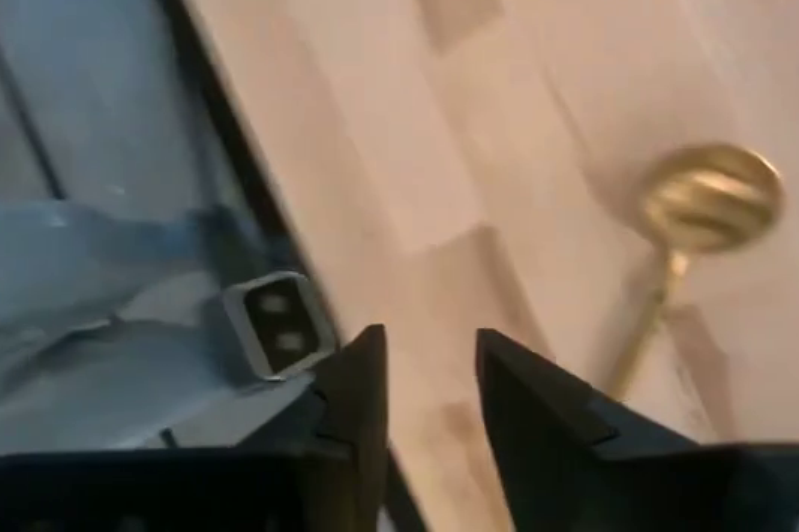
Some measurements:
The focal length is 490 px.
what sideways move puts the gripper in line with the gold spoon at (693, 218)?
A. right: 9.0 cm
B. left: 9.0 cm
A
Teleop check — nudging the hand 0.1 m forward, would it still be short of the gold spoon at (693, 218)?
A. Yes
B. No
B
